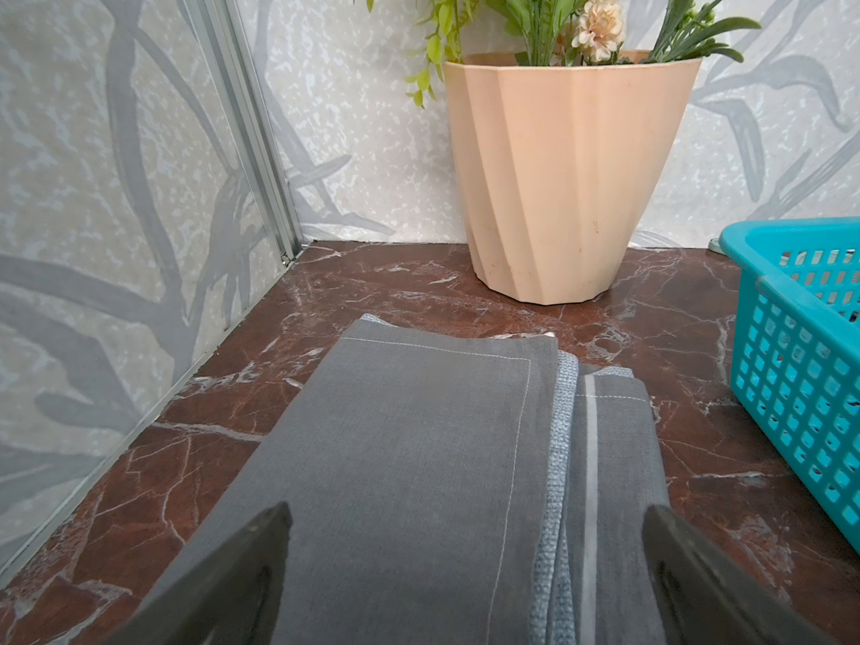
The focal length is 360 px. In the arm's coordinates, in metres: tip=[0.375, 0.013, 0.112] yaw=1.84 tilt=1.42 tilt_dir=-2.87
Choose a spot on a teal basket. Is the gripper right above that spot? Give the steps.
Teal basket: pixel (857, 370)
Spot straight below the gripper: below the picture
Error right in the picture: about 0.155 m
Error up in the picture: about 0.055 m
Picture right, in the arm's axes = (cos(yaw), sin(yaw)) = (cos(1.84), sin(1.84)) = (-0.266, 0.964)
Picture up, in the arm's axes = (-sin(yaw), cos(yaw)) = (-0.964, -0.266)
Move = error right * picture right + error up * picture up = 0.155 * (-0.266, 0.964) + 0.055 * (-0.964, -0.266) = (-0.094, 0.135) m
Target = tip + move = (0.375, 0.013) + (-0.094, 0.135) = (0.281, 0.148) m
Distance to move = sqrt((-0.094)^2 + 0.135^2) = 0.165 m
Lined up (within 0.02 m)? 0.165 >= 0.02, so no
